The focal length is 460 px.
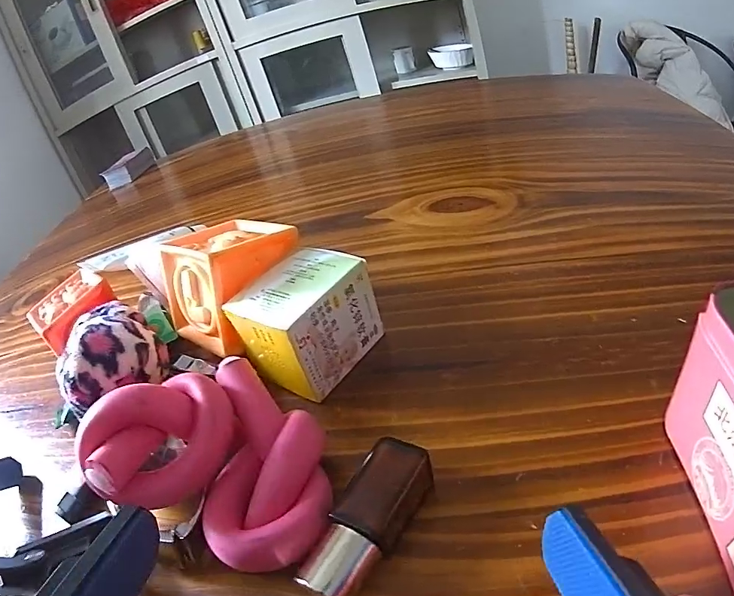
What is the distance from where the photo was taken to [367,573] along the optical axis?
0.425ft

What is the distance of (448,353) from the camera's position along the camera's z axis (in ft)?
0.672

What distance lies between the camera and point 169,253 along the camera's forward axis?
222 millimetres

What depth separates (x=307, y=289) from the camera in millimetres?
190

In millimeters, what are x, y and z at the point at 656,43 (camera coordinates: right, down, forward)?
(1066, -1004, 1289)

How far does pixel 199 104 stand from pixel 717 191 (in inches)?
67.41

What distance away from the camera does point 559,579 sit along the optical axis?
8.9 cm

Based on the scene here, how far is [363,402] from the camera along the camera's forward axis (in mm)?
193

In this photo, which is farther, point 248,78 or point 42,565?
point 248,78

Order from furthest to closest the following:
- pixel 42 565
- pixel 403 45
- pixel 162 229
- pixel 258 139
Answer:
pixel 403 45, pixel 258 139, pixel 162 229, pixel 42 565

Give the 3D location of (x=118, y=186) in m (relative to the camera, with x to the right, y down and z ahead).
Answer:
(-0.422, -0.209, 0.708)

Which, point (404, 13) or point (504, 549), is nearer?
point (504, 549)

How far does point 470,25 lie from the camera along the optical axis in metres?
1.350

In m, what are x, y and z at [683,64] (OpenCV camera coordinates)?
(1.133, -0.907, 1.237)

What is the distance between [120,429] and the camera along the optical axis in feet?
0.466

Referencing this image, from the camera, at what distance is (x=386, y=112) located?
0.574 metres

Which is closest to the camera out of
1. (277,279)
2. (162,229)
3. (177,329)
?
(277,279)

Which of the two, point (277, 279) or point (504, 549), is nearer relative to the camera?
point (504, 549)

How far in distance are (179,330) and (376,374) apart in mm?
113

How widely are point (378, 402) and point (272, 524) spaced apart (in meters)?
0.074

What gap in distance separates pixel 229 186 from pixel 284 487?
41.3cm

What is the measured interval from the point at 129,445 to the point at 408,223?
0.225m

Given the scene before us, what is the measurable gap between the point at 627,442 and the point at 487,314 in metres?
0.093
